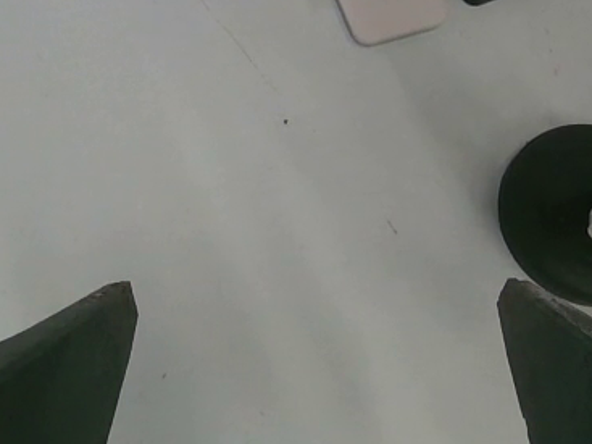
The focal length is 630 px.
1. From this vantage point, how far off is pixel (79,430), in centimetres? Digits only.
11.7
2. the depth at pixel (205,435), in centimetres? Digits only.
33.4
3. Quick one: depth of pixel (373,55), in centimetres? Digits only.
40.3
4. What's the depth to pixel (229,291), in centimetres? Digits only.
35.6
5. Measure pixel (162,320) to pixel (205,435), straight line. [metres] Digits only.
0.065
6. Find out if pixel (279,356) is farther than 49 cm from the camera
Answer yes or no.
No.
